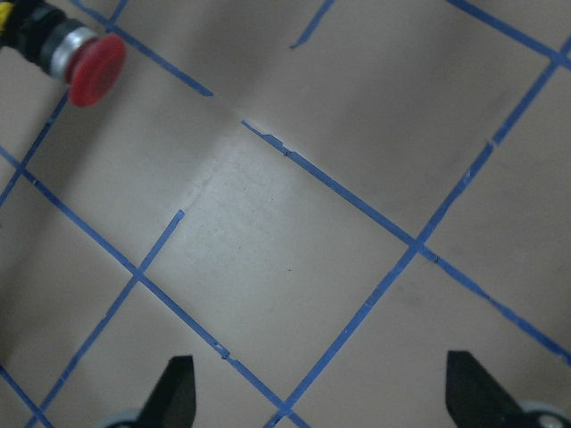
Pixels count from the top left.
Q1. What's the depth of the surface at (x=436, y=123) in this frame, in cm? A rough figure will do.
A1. Relative to the camera, the surface at (x=436, y=123) sits at a depth of 45 cm.

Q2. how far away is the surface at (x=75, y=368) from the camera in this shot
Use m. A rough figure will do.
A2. The surface at (x=75, y=368) lies at roughly 0.55 m from the camera.

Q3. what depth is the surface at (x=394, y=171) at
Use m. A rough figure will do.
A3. The surface at (x=394, y=171) is at a depth of 0.46 m.

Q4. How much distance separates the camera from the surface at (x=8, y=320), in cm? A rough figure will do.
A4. The surface at (x=8, y=320) has a depth from the camera of 58 cm.

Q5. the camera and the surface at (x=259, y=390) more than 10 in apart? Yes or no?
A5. yes

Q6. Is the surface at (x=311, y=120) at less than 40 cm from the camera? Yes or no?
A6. no

